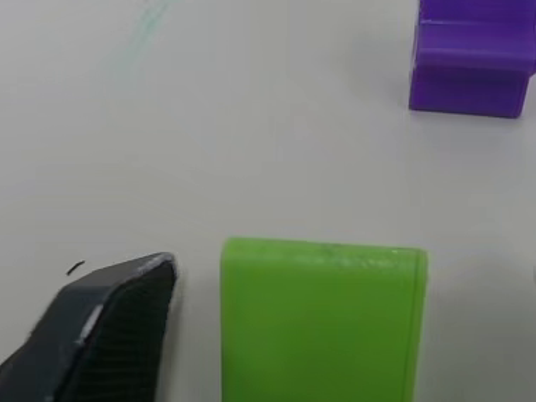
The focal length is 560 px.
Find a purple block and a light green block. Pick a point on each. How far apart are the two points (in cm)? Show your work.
Purple block: at (478, 46), depth ≈ 13.5 cm
Light green block: at (321, 343), depth ≈ 8.2 cm
Gap across the image ≈ 7.3 cm
Depth gap = 13.5 - 8.2 = 5.3 cm
Total distance = sqrt(gap across the image^2 + depth gap^2) = sqrt(7.3^2 + 5.3^2) = 9.0 cm
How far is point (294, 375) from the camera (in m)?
0.08
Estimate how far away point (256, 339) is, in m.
0.08
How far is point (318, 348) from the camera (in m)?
0.08
